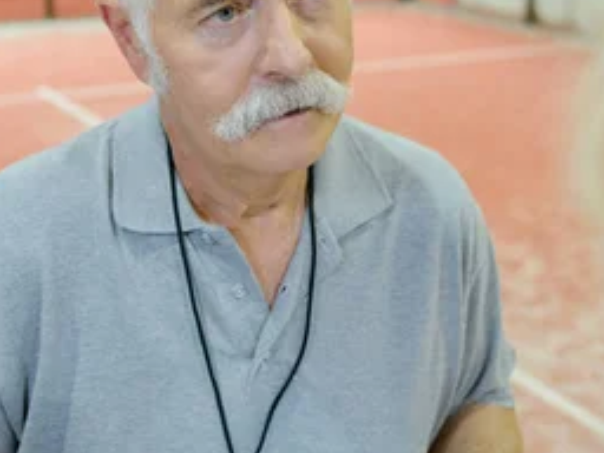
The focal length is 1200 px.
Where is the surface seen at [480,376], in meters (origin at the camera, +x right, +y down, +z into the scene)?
(0.26, 0.22, 1.74)

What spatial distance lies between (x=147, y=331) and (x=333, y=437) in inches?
10.9

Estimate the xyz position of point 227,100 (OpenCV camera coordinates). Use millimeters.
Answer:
(-98, -167, 1591)

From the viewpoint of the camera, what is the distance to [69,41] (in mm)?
9738

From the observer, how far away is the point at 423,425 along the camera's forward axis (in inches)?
63.8

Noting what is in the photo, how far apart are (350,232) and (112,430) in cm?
41

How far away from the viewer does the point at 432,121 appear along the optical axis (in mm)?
7044

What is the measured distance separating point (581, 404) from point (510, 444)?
6.79ft

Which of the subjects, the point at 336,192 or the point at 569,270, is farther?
the point at 569,270

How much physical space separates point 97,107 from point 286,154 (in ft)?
18.9

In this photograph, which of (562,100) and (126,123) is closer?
(562,100)

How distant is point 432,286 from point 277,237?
0.22 meters

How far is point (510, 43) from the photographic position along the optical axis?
9997 millimetres

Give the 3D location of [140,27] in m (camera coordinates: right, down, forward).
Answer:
(-0.22, -0.27, 1.64)

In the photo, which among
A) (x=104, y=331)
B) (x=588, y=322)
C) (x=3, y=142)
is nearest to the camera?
(x=104, y=331)

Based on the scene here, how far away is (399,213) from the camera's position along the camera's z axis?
5.35 feet

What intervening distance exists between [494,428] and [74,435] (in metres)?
0.59

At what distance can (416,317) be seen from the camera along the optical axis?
1.60 meters

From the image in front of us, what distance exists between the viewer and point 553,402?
3.67m

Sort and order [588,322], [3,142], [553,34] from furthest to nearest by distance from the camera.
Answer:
[553,34]
[3,142]
[588,322]

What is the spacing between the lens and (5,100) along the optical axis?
7368 mm

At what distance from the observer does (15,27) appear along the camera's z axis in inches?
407

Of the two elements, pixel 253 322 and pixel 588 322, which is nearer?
pixel 253 322
